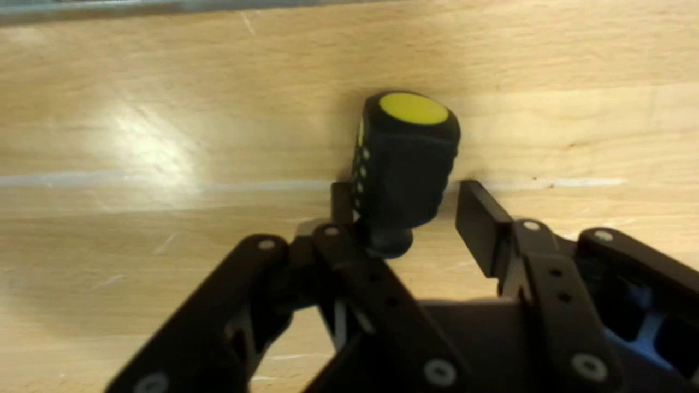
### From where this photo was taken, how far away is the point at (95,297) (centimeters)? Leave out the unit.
21.6

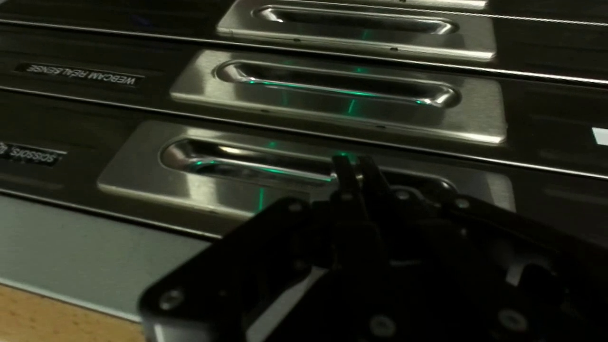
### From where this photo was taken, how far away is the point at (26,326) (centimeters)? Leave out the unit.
14.2

